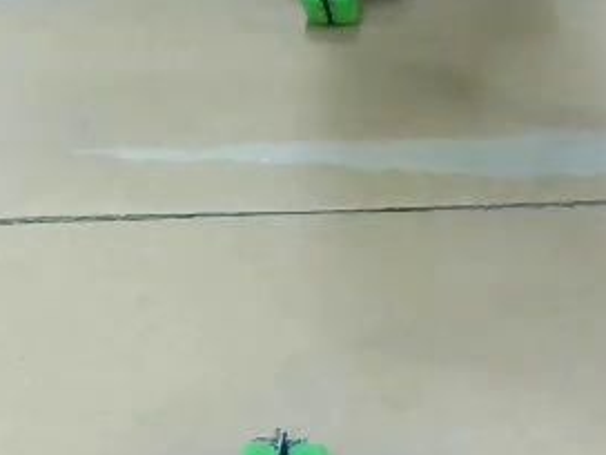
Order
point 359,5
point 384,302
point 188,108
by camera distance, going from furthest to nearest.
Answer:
1. point 359,5
2. point 188,108
3. point 384,302

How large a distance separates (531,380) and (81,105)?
0.16 meters

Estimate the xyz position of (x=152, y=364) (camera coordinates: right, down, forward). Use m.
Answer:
(-0.033, 0.030, 0.176)

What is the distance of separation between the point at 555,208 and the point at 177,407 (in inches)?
4.05

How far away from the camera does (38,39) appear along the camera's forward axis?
0.907 feet

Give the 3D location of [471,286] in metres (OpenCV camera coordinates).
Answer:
(0.039, 0.013, 0.182)

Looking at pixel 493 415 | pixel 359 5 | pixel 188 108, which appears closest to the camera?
pixel 493 415

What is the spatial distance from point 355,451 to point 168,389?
1.71 inches

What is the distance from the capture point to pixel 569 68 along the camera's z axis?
0.23m

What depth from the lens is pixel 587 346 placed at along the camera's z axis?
169 mm

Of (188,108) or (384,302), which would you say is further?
(188,108)

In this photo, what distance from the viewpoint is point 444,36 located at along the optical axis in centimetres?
25.3

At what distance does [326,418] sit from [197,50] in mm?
143

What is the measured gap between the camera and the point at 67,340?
0.18 meters

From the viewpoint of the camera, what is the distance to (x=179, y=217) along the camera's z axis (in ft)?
0.67

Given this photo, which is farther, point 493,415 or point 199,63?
point 199,63

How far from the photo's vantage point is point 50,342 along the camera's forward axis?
0.597ft

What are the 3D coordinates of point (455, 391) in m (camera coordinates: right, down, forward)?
(0.032, 0.034, 0.165)

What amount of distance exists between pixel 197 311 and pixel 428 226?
0.194 feet

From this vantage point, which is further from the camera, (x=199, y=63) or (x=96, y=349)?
(x=199, y=63)

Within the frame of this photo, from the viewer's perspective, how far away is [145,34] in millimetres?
270

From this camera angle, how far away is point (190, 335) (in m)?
0.18

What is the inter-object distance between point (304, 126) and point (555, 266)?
0.282ft
